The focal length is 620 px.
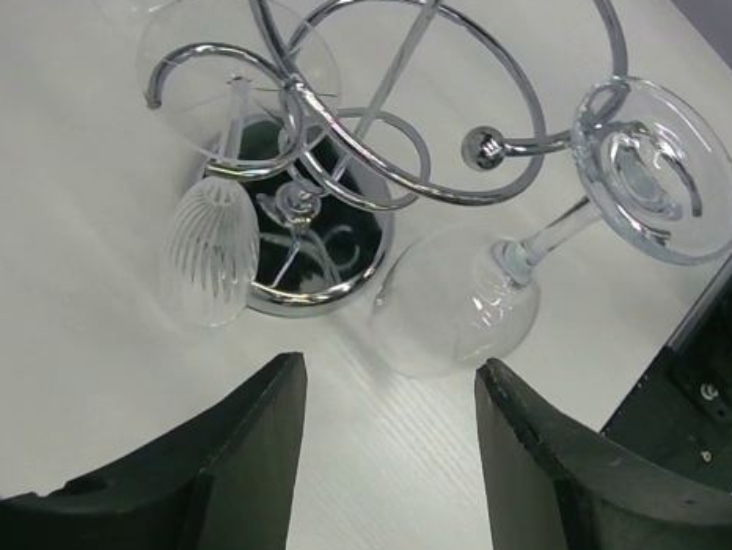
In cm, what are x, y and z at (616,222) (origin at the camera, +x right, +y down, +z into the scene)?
(7.8, -1.6, 18.8)

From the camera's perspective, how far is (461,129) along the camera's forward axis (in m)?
0.508

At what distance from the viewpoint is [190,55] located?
18.3cm

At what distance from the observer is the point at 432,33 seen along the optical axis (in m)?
0.531

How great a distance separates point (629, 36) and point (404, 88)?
270 millimetres

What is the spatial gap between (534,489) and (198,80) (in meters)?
0.150

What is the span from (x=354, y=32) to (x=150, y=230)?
0.775 feet

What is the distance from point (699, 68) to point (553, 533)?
68.8 cm

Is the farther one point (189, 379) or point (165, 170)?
point (165, 170)

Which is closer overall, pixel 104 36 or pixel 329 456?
pixel 329 456

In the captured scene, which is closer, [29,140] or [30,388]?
[30,388]

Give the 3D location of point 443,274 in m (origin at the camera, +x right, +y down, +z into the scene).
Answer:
(0.038, 0.000, 0.300)

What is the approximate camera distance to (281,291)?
398 millimetres

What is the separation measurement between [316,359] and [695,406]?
0.314 metres

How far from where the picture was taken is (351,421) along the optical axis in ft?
1.323

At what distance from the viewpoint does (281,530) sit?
12.3 centimetres

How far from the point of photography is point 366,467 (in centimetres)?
39.6

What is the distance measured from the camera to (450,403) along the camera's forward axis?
0.429m

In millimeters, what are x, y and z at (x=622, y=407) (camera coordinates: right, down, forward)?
(201, 104, 470)

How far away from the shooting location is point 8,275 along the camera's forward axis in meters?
0.369

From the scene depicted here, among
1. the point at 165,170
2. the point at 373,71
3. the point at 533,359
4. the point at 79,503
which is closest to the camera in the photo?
the point at 79,503

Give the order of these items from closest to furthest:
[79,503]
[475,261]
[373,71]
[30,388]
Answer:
[79,503]
[475,261]
[30,388]
[373,71]

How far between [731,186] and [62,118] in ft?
1.277
